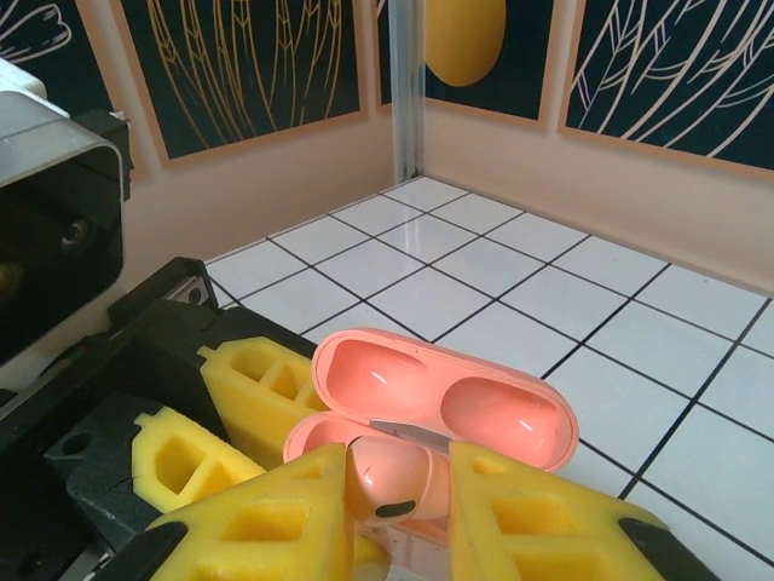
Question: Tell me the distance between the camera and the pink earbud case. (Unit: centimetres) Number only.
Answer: 11.2

